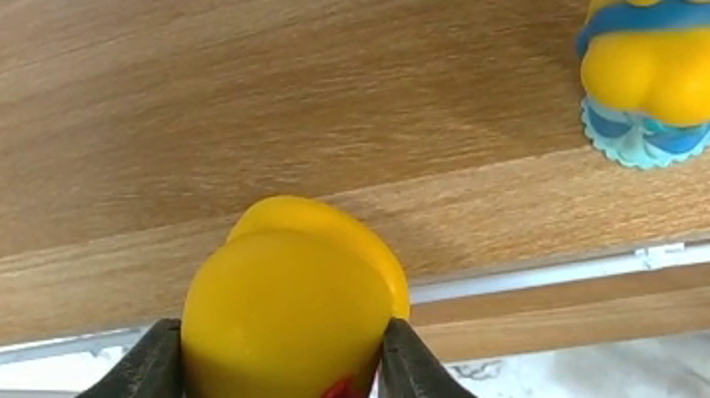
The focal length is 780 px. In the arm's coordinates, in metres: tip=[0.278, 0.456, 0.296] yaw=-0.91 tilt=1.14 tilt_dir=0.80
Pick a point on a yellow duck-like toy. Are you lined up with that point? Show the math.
Yellow duck-like toy: pixel (293, 305)
Going straight down, the gripper lands at: (285, 338)
Offset right in the image ≈ 0.009 m
Offset up in the image ≈ 0.003 m
Image right, in the arm's axes = (cos(yaw), sin(yaw)) = (cos(-0.91), sin(-0.91)) = (0.614, -0.790)
Image up, in the arm's axes = (-sin(yaw), cos(yaw)) = (0.790, 0.614)
Move = offset right · image right + offset up · image up = 0.009 · (0.614, -0.790) + 0.003 · (0.790, 0.614) = (0.008, -0.005) m
Target = tip + move = (0.278, 0.456) + (0.008, -0.005) = (0.286, 0.451) m
Distance to move = √(0.008² + (-0.005)²) = 0.009 m
Lined up (within 0.02 m)? 0.009 < 0.02, so yes
